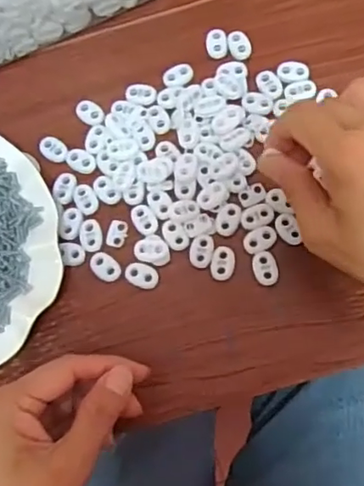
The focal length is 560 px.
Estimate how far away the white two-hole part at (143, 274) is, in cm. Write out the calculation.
Edges: (124, 275), (159, 275)
Physical size ≈ 2.3 cm
Size in pixels = 159 - 124 = 35 px
Depth = focal length · physical size / size in pixels = 560 · 2.3 / 35 = 36.8 cm
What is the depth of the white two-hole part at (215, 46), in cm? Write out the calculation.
Edges: (216, 28), (216, 59)
Physical size ≈ 2.3 cm
Size in pixels = 59 - 28 = 31 px
Depth = focal length · physical size / size in pixels = 560 · 2.3 / 31 = 41.5 cm
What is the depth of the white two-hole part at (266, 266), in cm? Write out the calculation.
Edges: (265, 251), (265, 286)
Physical size ≈ 2.3 cm
Size in pixels = 286 - 251 = 35 px
Depth = focal length · physical size / size in pixels = 560 · 2.3 / 35 = 36.8 cm
